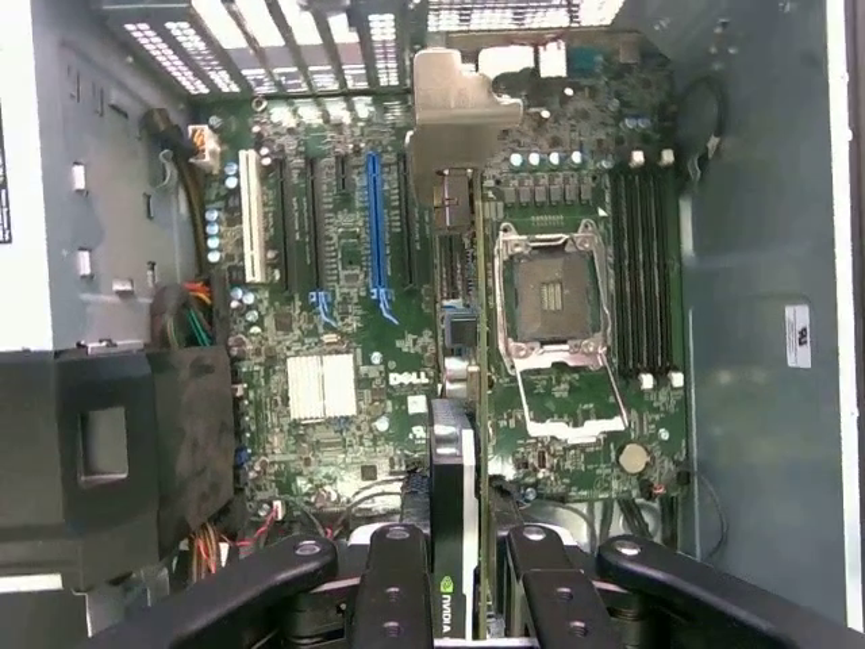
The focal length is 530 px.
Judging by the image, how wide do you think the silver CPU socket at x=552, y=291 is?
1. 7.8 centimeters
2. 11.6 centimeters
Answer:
1
